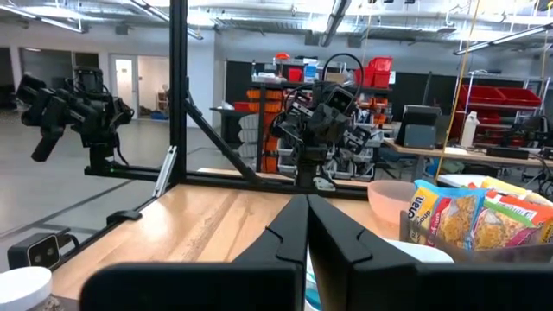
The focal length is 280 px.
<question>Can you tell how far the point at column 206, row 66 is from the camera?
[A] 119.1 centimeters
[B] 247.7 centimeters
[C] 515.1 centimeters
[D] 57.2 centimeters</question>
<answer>C</answer>
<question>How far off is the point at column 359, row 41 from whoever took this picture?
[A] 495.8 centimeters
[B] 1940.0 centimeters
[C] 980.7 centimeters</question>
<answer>A</answer>
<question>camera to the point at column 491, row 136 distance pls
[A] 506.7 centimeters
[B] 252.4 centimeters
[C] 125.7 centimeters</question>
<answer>B</answer>
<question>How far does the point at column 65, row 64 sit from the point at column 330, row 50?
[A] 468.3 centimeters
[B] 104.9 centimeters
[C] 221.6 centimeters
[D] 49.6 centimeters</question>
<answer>A</answer>
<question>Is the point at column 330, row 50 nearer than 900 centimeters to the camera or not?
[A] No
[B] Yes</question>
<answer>B</answer>
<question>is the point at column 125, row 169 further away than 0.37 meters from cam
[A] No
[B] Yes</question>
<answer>B</answer>
